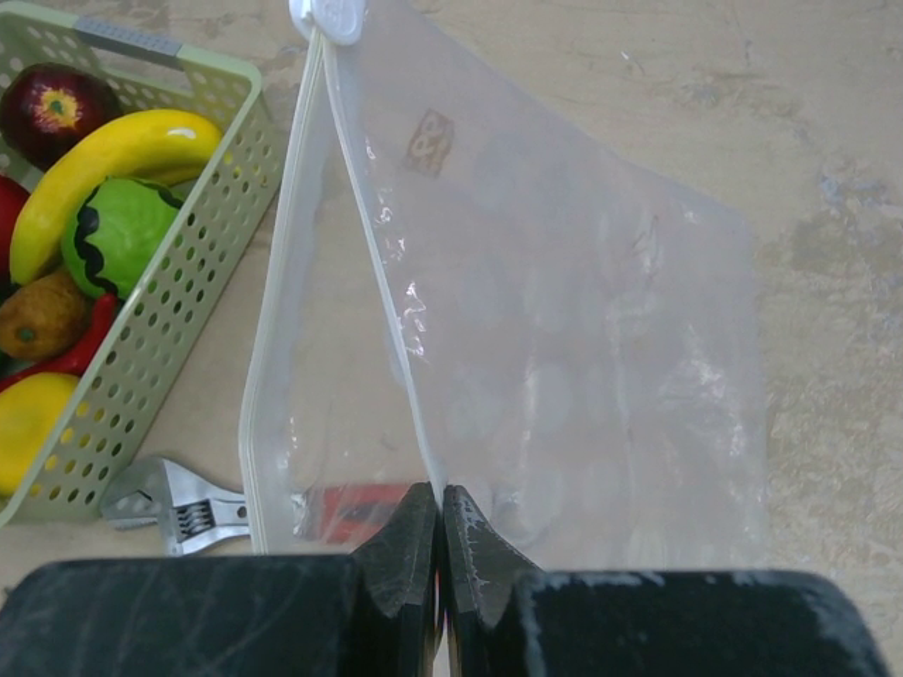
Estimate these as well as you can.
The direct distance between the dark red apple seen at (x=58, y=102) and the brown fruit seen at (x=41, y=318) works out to 13.9 centimetres.
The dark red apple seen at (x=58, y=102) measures 7.1 centimetres across.
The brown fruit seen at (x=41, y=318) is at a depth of 35.2 centimetres.
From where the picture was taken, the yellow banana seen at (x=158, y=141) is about 38.1 centimetres away.
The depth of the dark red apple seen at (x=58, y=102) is 37.9 centimetres.
